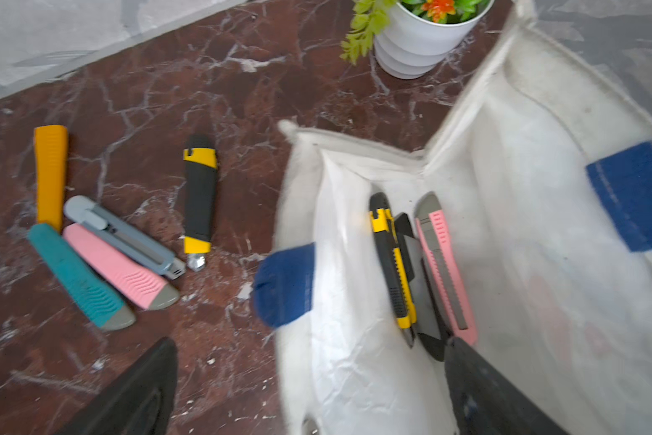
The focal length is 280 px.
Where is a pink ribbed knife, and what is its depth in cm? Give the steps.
Position in the image: (135, 280)
Edges: (62, 233), (169, 305)
Apparent size = √((169 − 62)² + (305 − 233)²) = 129 px
Physical size ≈ 15.6 cm
Distance = focal length × physical size ÷ apparent size = 280 × 15.6 ÷ 129 = 33.9 cm
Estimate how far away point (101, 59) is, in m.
0.405
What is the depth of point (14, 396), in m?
0.303
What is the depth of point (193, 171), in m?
0.353
